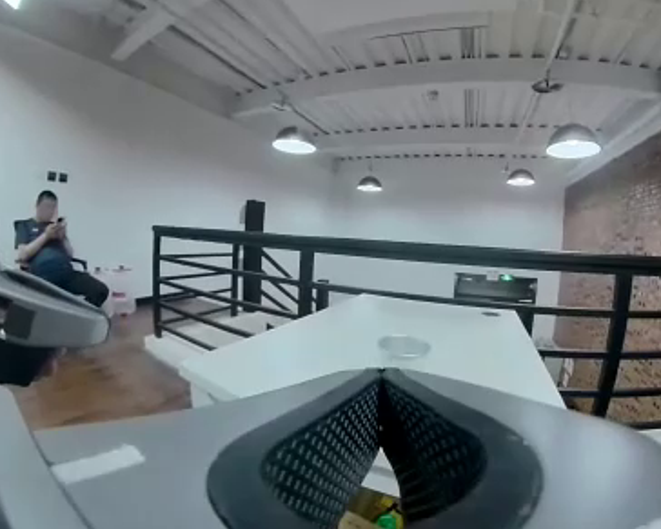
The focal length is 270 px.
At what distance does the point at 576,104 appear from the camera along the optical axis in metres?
2.37

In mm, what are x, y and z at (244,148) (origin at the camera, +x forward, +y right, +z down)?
(4327, -1484, -1897)

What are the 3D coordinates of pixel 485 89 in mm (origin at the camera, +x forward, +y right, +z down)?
(2728, 1933, -2237)

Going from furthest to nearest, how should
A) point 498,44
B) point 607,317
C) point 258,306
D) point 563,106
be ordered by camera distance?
point 563,106, point 498,44, point 258,306, point 607,317

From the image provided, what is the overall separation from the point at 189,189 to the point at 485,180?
218.58 inches

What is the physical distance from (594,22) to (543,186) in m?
4.14

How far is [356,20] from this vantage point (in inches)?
65.20

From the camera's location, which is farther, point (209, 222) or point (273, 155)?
point (273, 155)

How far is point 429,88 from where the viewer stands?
8.382 ft

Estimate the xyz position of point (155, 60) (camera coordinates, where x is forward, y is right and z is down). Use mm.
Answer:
(2680, -2297, -2420)

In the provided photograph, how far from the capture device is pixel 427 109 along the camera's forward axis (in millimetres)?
3644

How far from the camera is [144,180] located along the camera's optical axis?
120.85 inches

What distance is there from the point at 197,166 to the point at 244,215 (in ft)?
4.93

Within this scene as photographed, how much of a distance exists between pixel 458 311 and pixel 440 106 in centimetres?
375.9

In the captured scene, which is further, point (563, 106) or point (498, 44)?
point (563, 106)

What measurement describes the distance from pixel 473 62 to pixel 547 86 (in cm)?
94.3

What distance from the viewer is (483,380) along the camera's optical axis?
0.41 m

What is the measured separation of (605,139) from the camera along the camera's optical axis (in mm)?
2497

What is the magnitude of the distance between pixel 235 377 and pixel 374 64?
134.85 inches

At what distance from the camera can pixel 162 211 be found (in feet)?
11.03

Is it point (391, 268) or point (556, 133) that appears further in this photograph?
point (391, 268)

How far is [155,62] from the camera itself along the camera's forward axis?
2.69 meters

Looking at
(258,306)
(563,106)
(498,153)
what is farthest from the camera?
(498,153)
